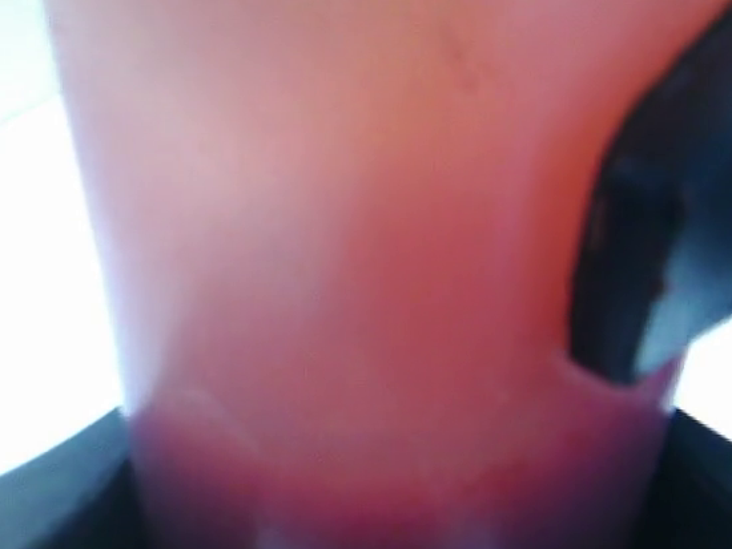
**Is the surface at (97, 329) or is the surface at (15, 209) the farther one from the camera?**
The surface at (15, 209).

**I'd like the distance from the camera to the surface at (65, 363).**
Around 34.4 cm.

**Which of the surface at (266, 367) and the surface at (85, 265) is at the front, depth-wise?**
The surface at (266, 367).

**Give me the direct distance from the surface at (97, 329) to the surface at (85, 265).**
Around 6.1 cm.

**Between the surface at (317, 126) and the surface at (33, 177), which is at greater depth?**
The surface at (33, 177).

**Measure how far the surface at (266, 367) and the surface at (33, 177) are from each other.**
Around 48.8 cm.

